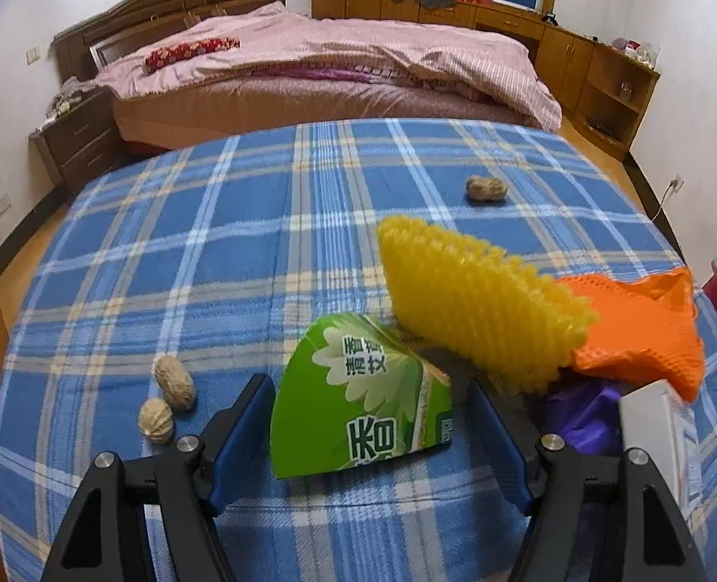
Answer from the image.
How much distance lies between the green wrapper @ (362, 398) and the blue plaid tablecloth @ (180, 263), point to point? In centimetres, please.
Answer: As the crow flies, the green wrapper @ (362, 398) to the blue plaid tablecloth @ (180, 263) is 13.5 centimeters.
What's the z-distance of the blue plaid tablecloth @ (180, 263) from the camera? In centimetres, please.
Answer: The blue plaid tablecloth @ (180, 263) is at a depth of 16.6 centimeters.
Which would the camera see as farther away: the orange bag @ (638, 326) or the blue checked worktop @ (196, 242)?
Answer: Comparing the orange bag @ (638, 326) with the blue checked worktop @ (196, 242), the object at greater depth is the blue checked worktop.
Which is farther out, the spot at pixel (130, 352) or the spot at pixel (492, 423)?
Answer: In terms of distance to the camera, between the spot at pixel (130, 352) and the spot at pixel (492, 423) the larger belongs to the spot at pixel (130, 352).
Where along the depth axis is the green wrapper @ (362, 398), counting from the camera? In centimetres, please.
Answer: The camera is separated from the green wrapper @ (362, 398) by 9.7 centimeters.
